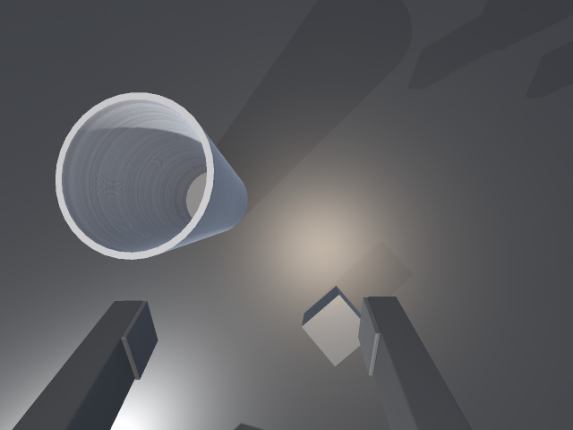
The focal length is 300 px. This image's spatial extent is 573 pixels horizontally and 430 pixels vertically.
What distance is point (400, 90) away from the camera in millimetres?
221

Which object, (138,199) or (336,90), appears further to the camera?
(336,90)

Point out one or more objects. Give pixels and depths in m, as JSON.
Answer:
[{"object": "cup", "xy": [144, 178], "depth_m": 0.182}, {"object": "block", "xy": [333, 325], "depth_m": 0.187}]

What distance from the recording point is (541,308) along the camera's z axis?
0.20m

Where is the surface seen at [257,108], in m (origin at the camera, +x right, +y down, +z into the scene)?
(-0.023, -0.083, 0.232)

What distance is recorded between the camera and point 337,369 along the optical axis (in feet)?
0.71

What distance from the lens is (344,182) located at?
222 mm

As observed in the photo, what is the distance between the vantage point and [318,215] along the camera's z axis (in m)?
0.22

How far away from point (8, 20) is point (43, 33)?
0.123ft

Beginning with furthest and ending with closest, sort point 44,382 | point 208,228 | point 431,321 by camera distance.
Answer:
point 44,382 → point 431,321 → point 208,228

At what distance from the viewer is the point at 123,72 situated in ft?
0.81

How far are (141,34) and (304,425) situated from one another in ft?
1.09

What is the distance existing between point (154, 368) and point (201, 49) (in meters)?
0.25

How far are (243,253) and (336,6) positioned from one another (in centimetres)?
20.3

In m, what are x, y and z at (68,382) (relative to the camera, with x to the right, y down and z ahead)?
(-0.052, 0.040, 0.072)

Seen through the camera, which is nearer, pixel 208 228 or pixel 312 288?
pixel 208 228

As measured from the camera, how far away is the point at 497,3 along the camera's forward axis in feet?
0.71

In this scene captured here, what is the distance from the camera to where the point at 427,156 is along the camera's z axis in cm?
21.7
